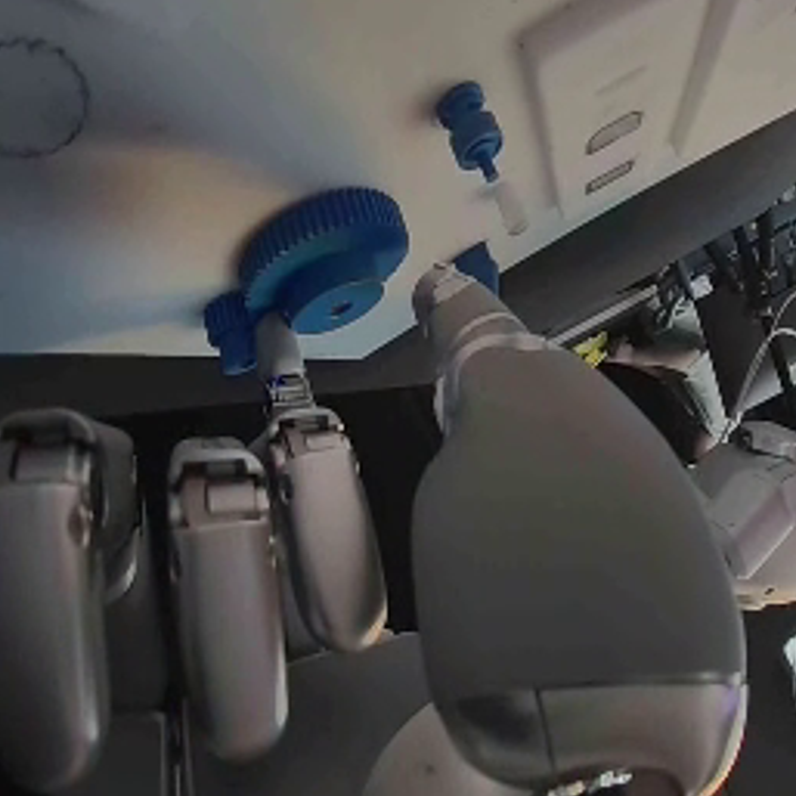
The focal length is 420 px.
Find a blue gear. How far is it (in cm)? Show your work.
Pixel: (326, 258)
Opposite edges: (246, 302), (404, 223)
Size in the image = √((404 - 246)² + (302 - 223)²) = 177 px
Real size ≈ 5.6 cm
Depth = focal length · real size / size in the image = 420 · 5.6 / 177 = 13.3 cm
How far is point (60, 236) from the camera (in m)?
0.08
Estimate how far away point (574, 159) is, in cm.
13.8
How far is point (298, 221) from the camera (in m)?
0.12
